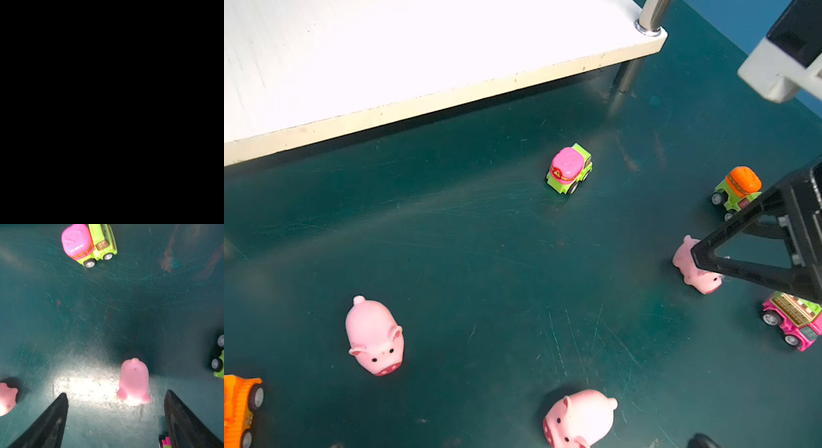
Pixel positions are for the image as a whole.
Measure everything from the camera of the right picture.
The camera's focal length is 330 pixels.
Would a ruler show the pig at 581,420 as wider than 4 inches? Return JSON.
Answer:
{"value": false}
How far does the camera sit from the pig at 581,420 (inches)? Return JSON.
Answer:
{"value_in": 8.4}
